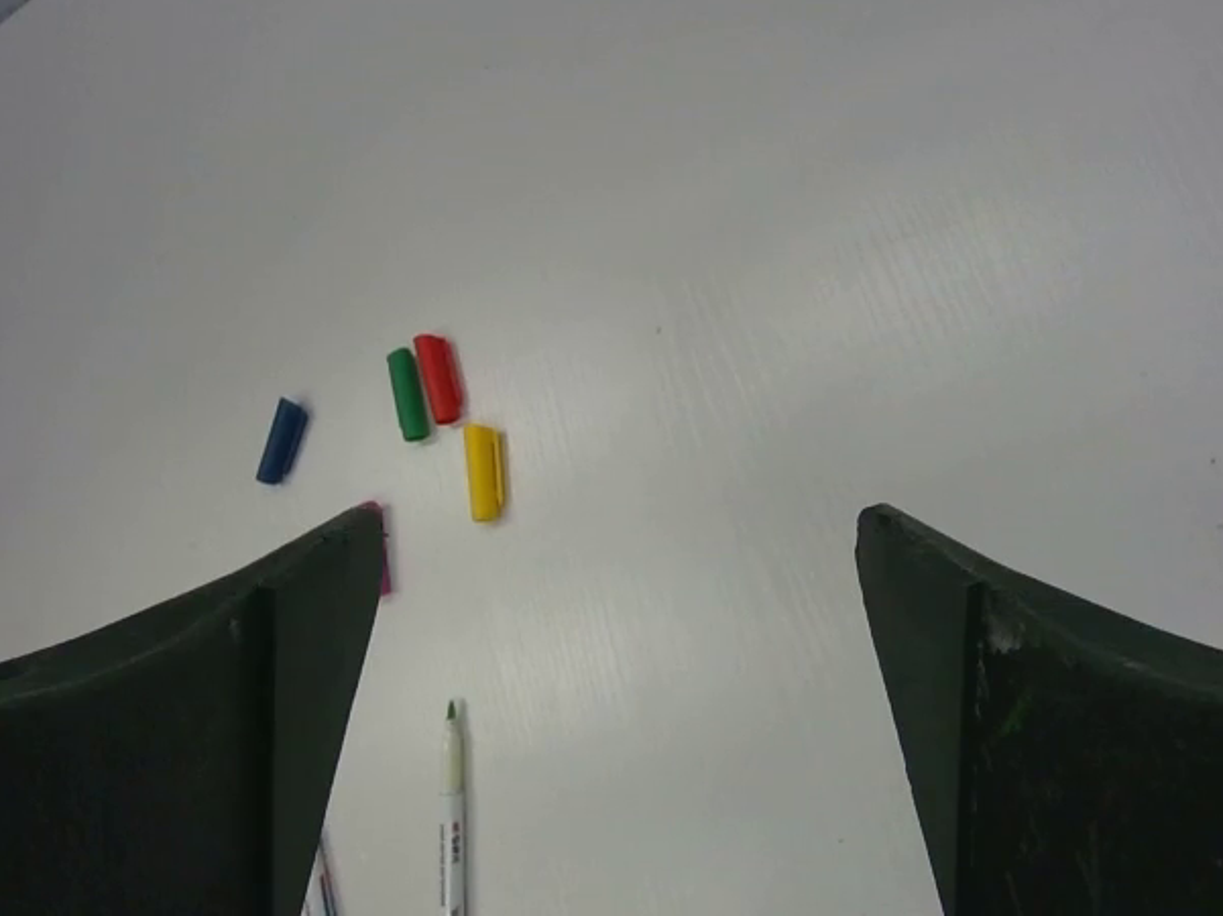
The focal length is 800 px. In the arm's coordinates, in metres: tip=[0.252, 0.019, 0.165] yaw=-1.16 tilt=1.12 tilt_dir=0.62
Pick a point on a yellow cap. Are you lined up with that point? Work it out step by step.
Yellow cap: at (485, 473)
Spot straight below the gripper: (797, 553)
Offset right in the image ≈ -0.127 m
Offset up in the image ≈ 0.037 m
Image right, in the arm's axes = (cos(yaw), sin(yaw)) = (cos(-1.16), sin(-1.16)) = (0.399, -0.917)
Image up, in the arm's axes = (-sin(yaw), cos(yaw)) = (0.917, 0.399)
Move = offset right × image right + offset up × image up = -0.127 × (0.399, -0.917) + 0.037 × (0.917, 0.399) = (-0.017, 0.131) m
New position = tip + move = (0.252, 0.019) + (-0.017, 0.131) = (0.235, 0.150) m
Length of the move = √((-0.017)² + 0.131²) = 0.132 m
Lined up (within 0.02 m)? 0.132 ≥ 0.02, so no
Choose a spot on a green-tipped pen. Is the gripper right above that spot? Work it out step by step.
Green-tipped pen: at (450, 817)
Spot straight below the gripper: (797, 553)
Offset right in the image ≈ -0.144 m
Offset up in the image ≈ -0.102 m
Image right, in the arm's axes = (cos(yaw), sin(yaw)) = (cos(-1.16), sin(-1.16)) = (0.399, -0.917)
Image up, in the arm's axes = (-sin(yaw), cos(yaw)) = (0.917, 0.399)
Move = offset right × image right + offset up × image up = -0.144 × (0.399, -0.917) + (-0.102) × (0.917, 0.399) = (-0.151, 0.091) m
New position = tip + move = (0.252, 0.019) + (-0.151, 0.091) = (0.101, 0.110) m
Length of the move = √((-0.151)² + 0.091²) = 0.176 m
Lined up (within 0.02 m)? 0.176 ≥ 0.02, so no
